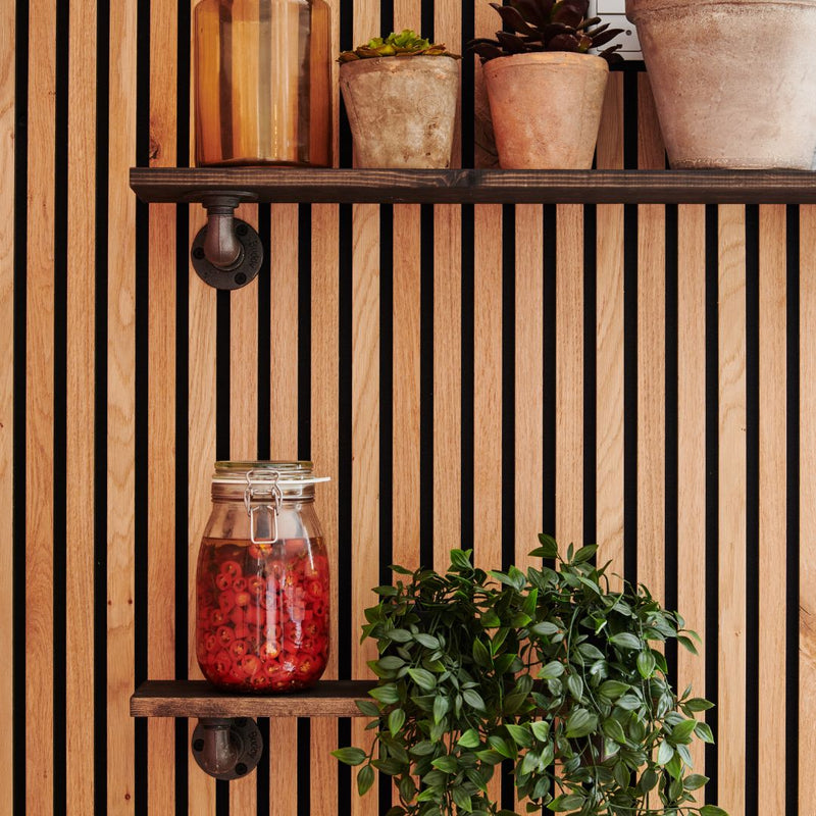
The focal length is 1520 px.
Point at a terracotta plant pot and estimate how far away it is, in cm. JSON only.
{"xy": [546, 108], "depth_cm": 138.6}
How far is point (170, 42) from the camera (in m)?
1.50
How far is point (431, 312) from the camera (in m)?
1.50
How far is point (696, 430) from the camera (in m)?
1.50
